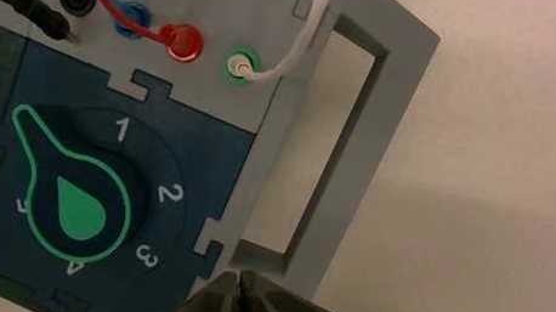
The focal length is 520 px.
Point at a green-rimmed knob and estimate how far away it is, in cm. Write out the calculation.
Location: (83, 199)
Edges: (32, 234), (88, 146)
Apparent size = √((88 - 32)² + (234 - 146)²) = 104 px
Real size ≈ 4.0 cm
Depth = focal length × real size / apparent size = 520 × 4.0 / 104 = 20.0 cm
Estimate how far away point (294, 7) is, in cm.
18.9
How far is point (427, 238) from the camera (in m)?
0.283
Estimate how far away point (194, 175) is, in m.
0.206
